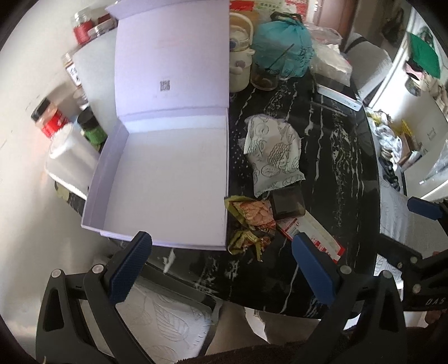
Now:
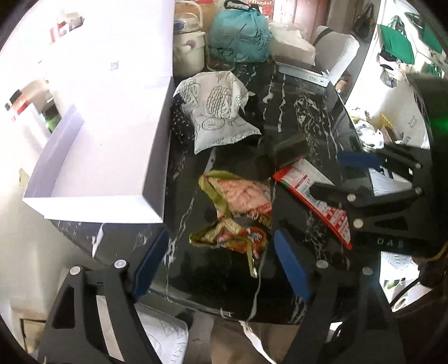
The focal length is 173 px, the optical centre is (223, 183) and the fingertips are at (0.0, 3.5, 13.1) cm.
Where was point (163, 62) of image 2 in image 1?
[219, 89]
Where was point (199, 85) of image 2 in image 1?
[266, 142]
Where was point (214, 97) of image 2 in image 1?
[276, 151]
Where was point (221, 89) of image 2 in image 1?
[283, 145]
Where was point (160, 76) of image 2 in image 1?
[216, 104]
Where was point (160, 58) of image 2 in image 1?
[216, 85]
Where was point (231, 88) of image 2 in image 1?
[290, 144]
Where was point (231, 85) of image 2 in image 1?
[290, 141]
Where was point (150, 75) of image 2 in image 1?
[205, 101]
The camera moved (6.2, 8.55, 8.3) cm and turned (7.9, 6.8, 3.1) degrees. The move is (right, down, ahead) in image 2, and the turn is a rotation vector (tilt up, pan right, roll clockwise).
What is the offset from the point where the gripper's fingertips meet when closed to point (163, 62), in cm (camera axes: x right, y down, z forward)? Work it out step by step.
Same point in image 1: (219, 89)
Lens distortion: too large to triangulate
Estimated depth ≈ 21.4 cm
Right of the camera ≈ -9.6 cm
Down from the camera ≈ -19.5 cm
From the fingertips = (right, down, depth) − fingertips = (-9.6, -19.5, 21.4) − (0.0, 3.5, 13.1) = (-9.6, -23.0, 8.3) cm
Would closing now pinch that exact spot? no
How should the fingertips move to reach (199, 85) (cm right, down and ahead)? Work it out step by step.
Same point in image 1: (266, 142)
Lens distortion: too large to triangulate
Estimated depth ≈ 19.0 cm
Right of the camera ≈ -3.0 cm
Down from the camera ≈ -12.3 cm
From the fingertips = (right, down, depth) − fingertips = (-3.0, -12.3, 19.0) − (0.0, 3.5, 13.1) = (-3.0, -15.8, 5.9) cm
Would closing now pinch that exact spot? no
